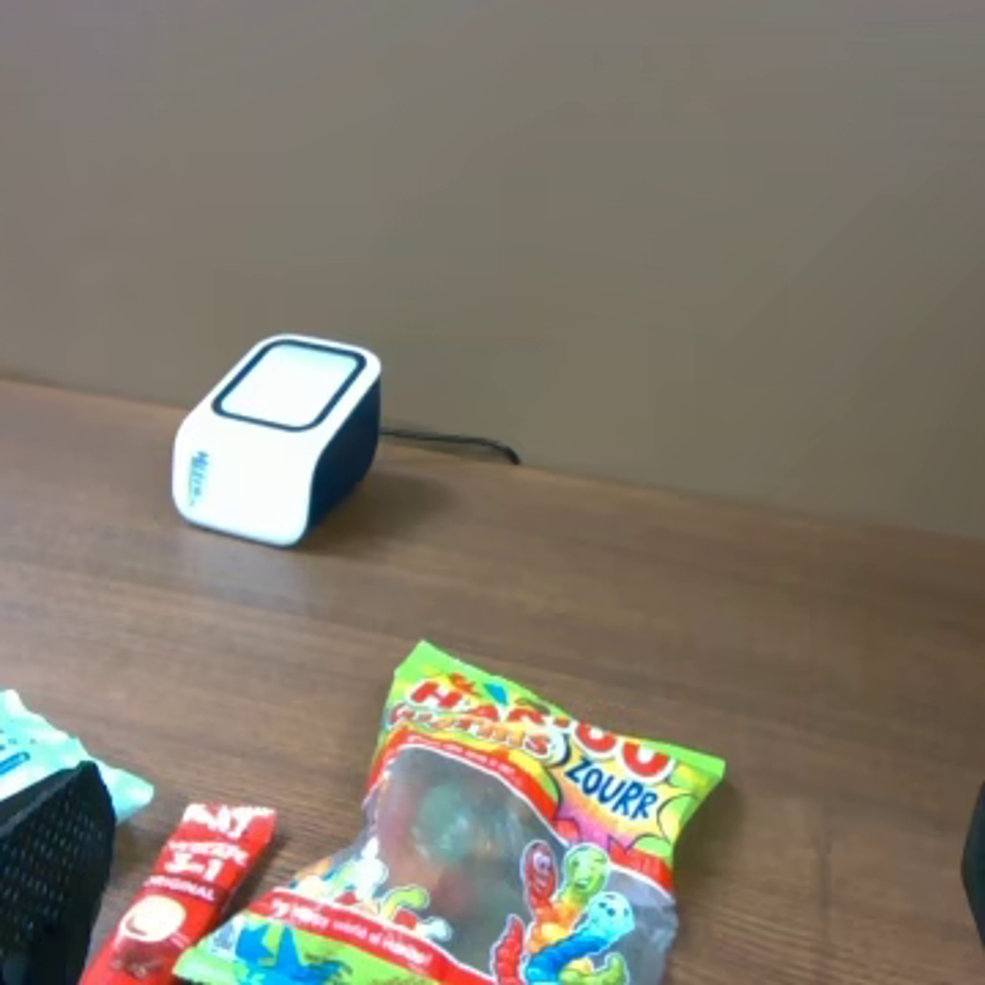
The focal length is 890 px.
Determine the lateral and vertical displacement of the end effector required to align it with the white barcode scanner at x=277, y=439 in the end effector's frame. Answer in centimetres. Shift 14.8 centimetres left and 10.8 centimetres down.
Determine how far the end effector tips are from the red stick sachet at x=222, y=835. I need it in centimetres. My estimate: 25.3 centimetres.
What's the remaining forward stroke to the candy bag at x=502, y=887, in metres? Around 0.128 metres to go.
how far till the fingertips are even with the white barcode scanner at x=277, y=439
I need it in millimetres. Approx. 388 millimetres.
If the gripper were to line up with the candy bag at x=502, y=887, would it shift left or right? My answer: left.
